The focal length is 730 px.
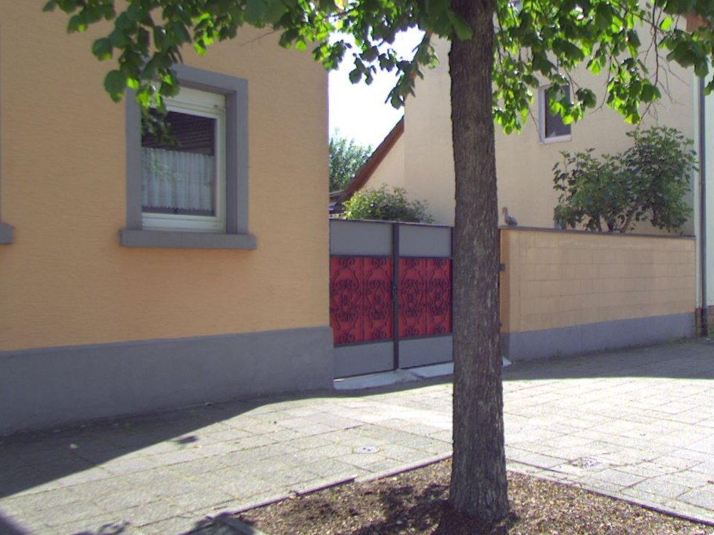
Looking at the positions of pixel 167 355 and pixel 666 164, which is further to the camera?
pixel 666 164

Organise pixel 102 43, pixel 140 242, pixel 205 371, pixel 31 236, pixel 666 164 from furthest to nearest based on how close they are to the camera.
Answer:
1. pixel 666 164
2. pixel 205 371
3. pixel 140 242
4. pixel 31 236
5. pixel 102 43

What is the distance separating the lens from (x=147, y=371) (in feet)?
22.5

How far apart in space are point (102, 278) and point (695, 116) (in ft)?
41.1

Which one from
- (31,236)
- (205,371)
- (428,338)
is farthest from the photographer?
(428,338)

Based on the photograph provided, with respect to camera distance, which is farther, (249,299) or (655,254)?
(655,254)

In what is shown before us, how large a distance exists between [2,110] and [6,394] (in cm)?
213

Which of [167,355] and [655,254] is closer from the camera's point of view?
[167,355]

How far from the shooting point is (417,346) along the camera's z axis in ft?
31.0

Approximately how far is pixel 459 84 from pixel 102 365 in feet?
13.8

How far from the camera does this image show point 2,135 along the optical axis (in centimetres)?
611

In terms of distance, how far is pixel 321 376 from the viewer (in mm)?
8231

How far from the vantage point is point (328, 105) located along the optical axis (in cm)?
832

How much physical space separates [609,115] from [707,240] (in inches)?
141

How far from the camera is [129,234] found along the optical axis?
675cm

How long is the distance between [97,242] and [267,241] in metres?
1.73

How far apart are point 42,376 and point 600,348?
8.78 meters

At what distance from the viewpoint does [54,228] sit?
6.38 metres

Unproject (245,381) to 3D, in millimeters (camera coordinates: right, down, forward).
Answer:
(-1091, 1097, 7549)

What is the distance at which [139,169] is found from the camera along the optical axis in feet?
22.4

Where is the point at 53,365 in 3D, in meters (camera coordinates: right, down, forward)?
(-2.42, 0.76, 6.34)

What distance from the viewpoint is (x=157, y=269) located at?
23.0ft

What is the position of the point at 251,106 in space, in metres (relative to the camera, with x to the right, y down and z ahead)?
(-1.04, -1.58, 7.68)
